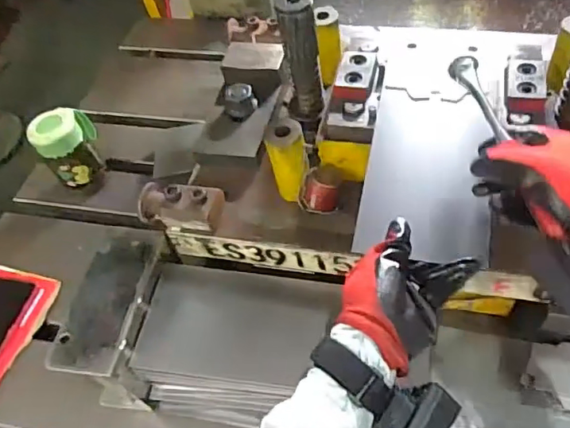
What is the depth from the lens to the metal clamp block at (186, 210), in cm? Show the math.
Opposite edges: (137, 202), (222, 211)
True span across the view ≈ 9.4 cm
Span in pixels = √((222 − 137)² + (211 − 202)²) = 85 px
Focal length ≈ 520 px
Distance from the camera = focal length × true span / span in pixels = 520 × 9.4 / 85 = 57.5 cm
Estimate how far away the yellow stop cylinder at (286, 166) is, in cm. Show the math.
Opposite edges: (282, 118), (292, 203)
True span across the view ≈ 9.2 cm
Span in pixels = √((292 − 282)² + (203 − 118)²) = 86 px
Distance from the camera = focal length × true span / span in pixels = 520 × 9.2 / 86 = 55.6 cm
